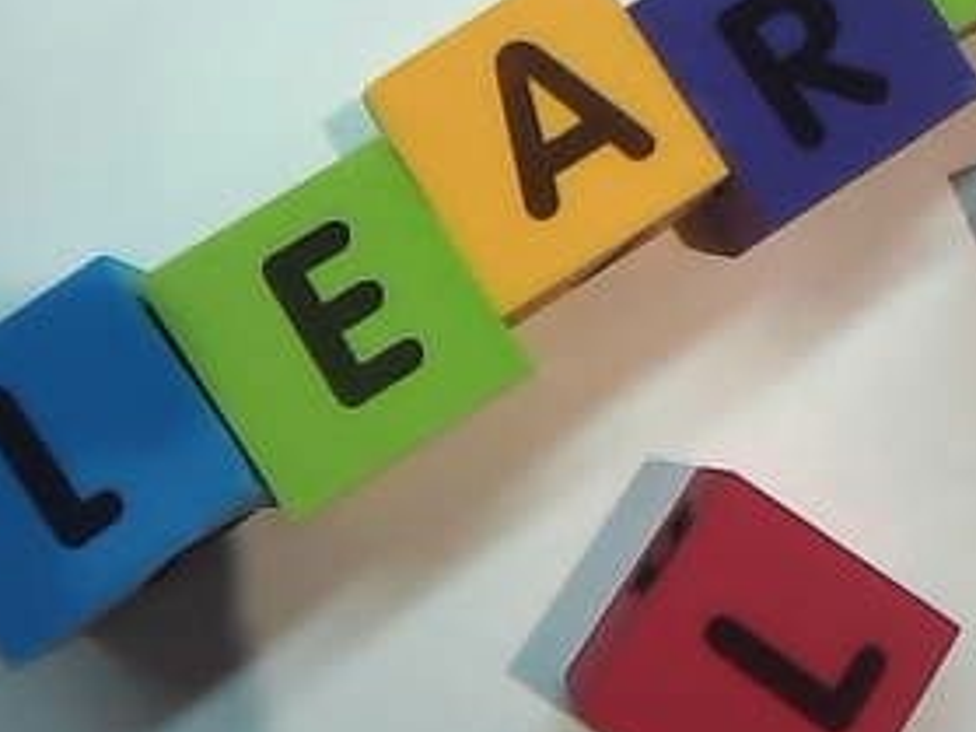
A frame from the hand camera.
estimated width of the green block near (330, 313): 0.048 m
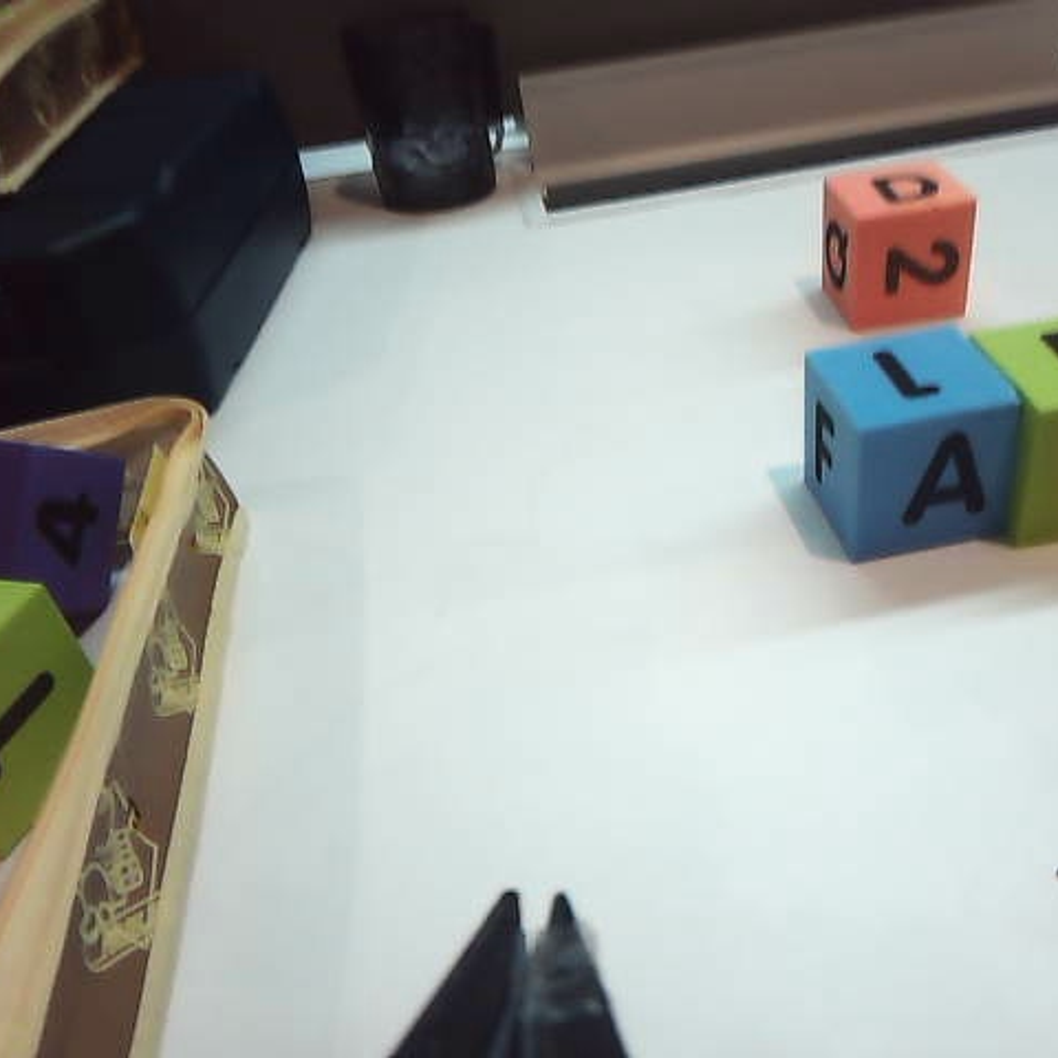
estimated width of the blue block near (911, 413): 0.069 m
